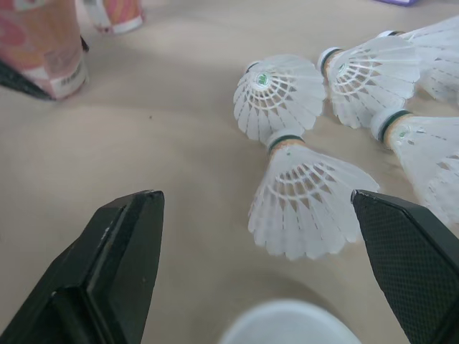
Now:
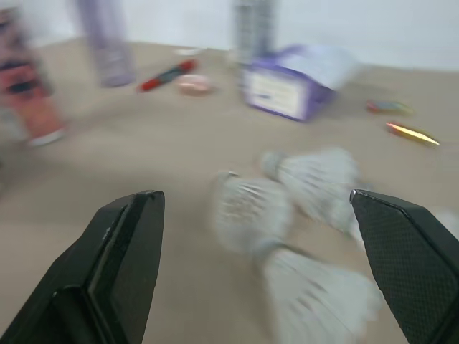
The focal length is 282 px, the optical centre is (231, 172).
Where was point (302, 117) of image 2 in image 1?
[407, 1]
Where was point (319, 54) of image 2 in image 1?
out of view
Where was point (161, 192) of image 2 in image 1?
on the gripper
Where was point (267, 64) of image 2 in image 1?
out of view
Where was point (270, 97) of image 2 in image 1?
out of view
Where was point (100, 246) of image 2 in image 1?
on the gripper
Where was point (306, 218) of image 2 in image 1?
[422, 97]
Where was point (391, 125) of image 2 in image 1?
out of view
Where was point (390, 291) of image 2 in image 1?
on the gripper
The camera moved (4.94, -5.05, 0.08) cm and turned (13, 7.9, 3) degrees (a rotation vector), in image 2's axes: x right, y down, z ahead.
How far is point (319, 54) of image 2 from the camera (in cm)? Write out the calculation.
In image 1: out of view, so can't triangulate
Estimated depth ≈ 36.1 cm
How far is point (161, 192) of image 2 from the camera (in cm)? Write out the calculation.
In image 1: it moves with the camera, so can't triangulate
Estimated depth ≈ 9.8 cm
